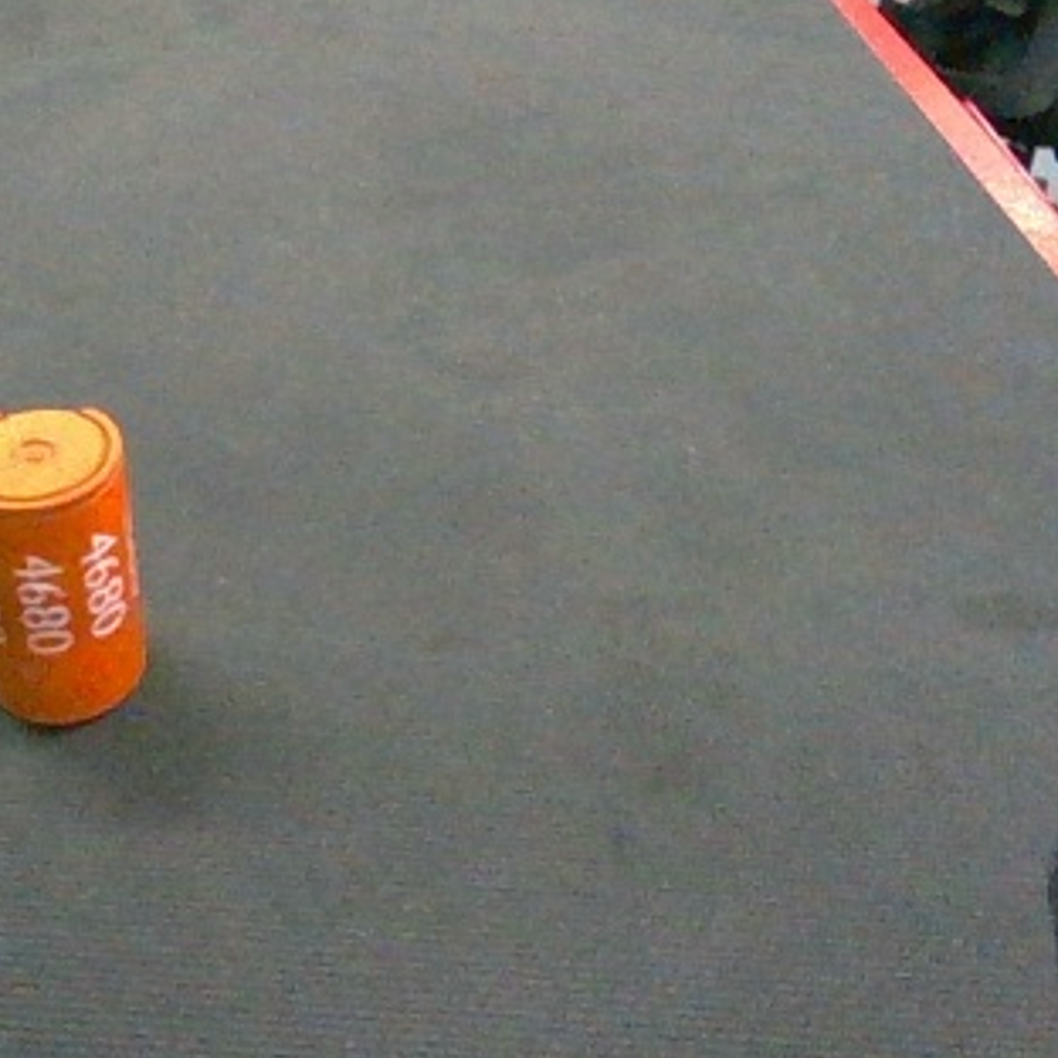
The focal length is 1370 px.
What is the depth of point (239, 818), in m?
0.36
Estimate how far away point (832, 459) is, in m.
0.50
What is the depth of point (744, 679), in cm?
40.4
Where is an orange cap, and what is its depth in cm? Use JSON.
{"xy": [52, 561], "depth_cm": 34.9}
